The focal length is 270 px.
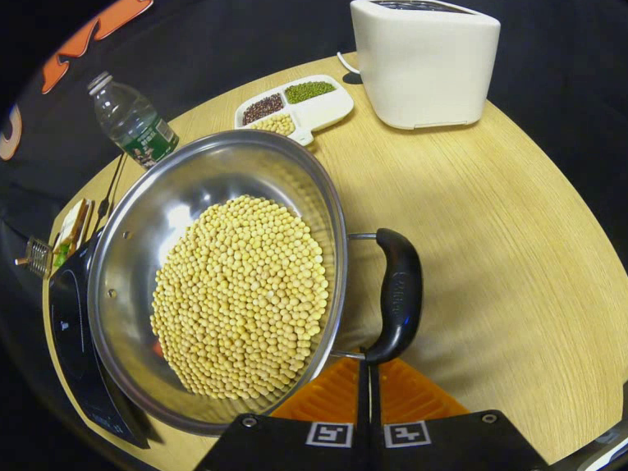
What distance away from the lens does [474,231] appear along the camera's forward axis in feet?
0.526

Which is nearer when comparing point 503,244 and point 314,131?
point 503,244

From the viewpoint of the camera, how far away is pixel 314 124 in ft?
0.807

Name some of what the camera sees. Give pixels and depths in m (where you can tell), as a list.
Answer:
- steel pot (224, 281): 0.199 m
- induction cooktop (72, 339)
- desk (511, 249): 0.145 m

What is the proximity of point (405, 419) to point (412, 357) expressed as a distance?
7.8cm

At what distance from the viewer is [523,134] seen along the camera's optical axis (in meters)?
0.182

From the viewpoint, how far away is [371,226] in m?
0.187

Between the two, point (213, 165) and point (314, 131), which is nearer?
point (213, 165)

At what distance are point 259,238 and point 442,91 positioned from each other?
0.658 ft

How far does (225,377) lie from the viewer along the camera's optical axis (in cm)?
16.0

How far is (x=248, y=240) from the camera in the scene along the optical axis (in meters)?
0.208

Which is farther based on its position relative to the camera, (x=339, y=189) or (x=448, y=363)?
(x=339, y=189)

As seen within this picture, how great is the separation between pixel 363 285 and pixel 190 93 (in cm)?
53.4

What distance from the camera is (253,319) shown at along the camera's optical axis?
178mm

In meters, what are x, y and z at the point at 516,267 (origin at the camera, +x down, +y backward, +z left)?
(0.025, -0.139, -0.136)

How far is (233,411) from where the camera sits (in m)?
0.137

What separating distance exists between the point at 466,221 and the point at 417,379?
0.426 feet

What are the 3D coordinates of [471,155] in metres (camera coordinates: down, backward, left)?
(-0.081, -0.189, -0.133)
